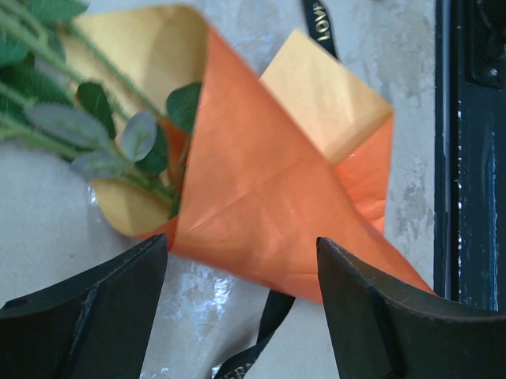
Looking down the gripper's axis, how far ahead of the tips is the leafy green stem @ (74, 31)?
136 millimetres.
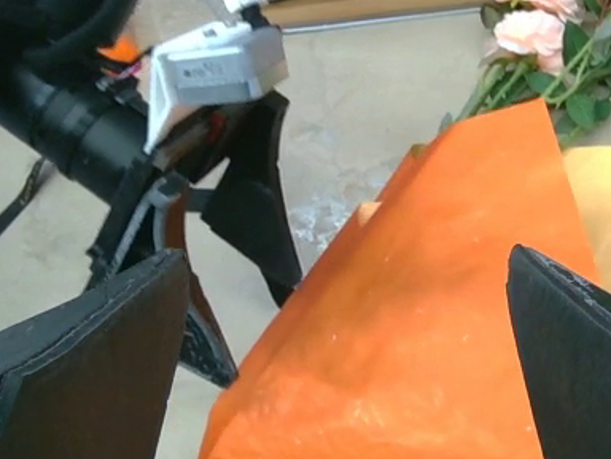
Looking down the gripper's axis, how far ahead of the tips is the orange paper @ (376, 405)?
46 millimetres.
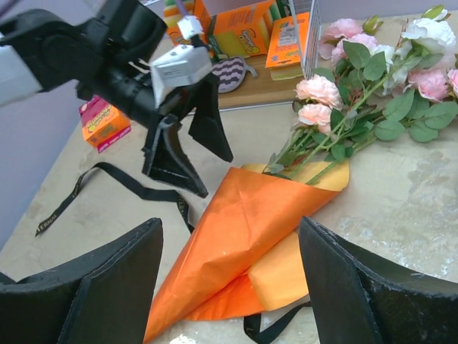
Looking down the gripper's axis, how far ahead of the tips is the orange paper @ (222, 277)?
88 millimetres.
